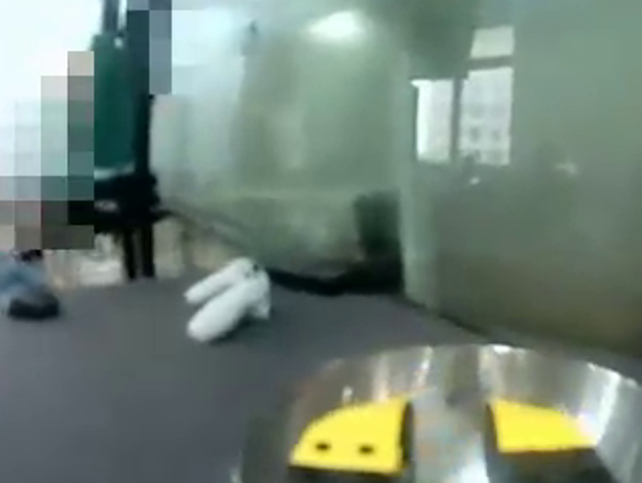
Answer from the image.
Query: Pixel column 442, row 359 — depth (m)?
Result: 0.240m
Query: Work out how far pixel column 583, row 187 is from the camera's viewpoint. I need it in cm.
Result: 41.1cm
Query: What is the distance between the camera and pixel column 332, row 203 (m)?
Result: 0.817m
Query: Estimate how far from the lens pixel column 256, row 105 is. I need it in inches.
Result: 41.2in
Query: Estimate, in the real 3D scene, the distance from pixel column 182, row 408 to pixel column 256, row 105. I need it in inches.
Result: 33.5in
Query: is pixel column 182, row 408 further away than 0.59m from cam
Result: no
